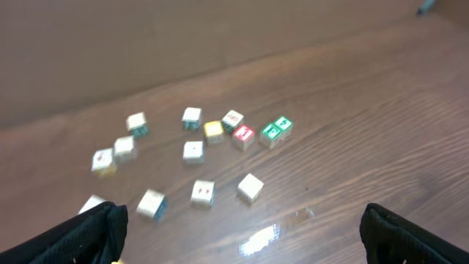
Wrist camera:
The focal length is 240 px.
1. To get to the yellow cube at (212,127), must the blue-edged cube at (137,127) move right or left in the picture?
right
2. With the gripper camera view in mind, would the blue-edged cube at (137,127) be wider than 2 cm?
yes
3. what move in the camera's directions, left/right, up/down and forward/back, gets the whitish cube at (152,207) to where the blue-edged cube at (137,127) is?
left 6.1 cm; up 12.1 cm; forward 9.6 cm
4. In terms of width, is the yellow cube at (212,127) larger than 2 cm?
yes
